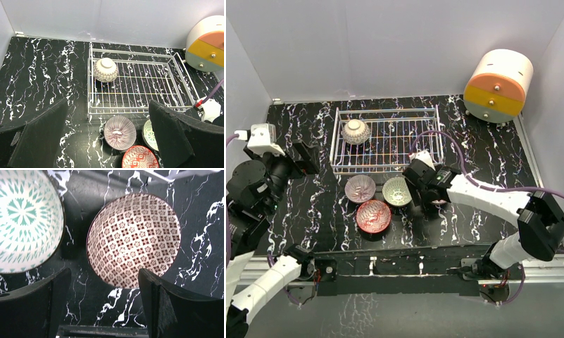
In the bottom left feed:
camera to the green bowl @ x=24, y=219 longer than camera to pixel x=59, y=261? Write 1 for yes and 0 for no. 0
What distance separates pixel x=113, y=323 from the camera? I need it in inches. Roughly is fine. From where the picture was taken, pixel x=113, y=323 is about 11 in away.
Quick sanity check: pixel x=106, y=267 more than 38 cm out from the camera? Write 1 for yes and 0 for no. 0
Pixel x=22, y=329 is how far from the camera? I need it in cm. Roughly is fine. In this image, the depth of pixel x=22, y=329 is roughly 7 cm.
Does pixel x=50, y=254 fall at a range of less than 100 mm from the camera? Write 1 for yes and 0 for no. 0
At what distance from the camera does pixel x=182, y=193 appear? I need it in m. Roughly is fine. Measured from the camera, pixel x=182, y=193 is 0.21 m away.
